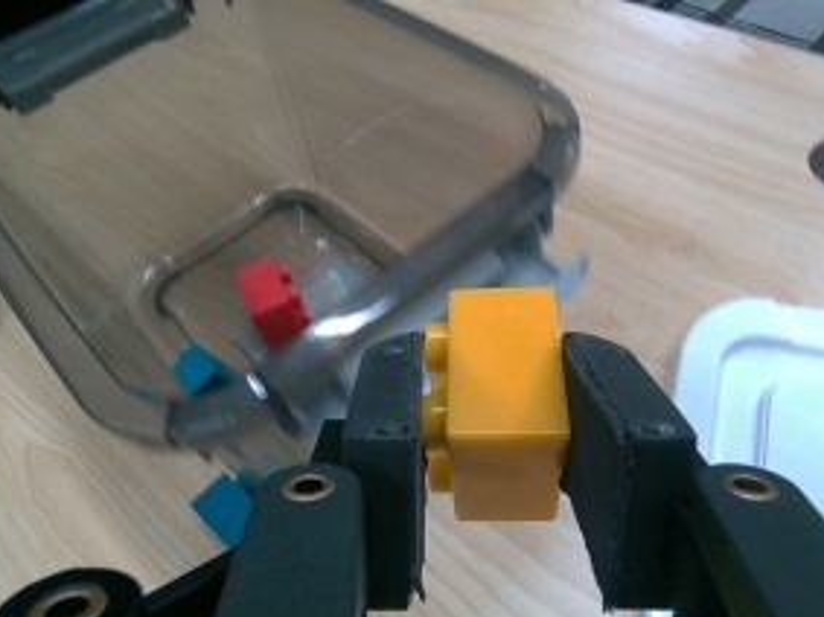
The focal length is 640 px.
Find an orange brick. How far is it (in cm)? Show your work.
Location: (499, 400)
Edge pixels: (446, 403), (566, 403)
Size in pixels = 566 − 446 = 120 px
Real size ≈ 1.7 cm
Distance = focal length × real size / size in pixels = 640 × 1.7 / 120 = 9.1 cm
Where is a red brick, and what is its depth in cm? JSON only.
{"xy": [272, 301], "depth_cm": 28.9}
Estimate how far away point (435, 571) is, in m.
0.246
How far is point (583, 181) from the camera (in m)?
0.355
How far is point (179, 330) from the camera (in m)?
0.332
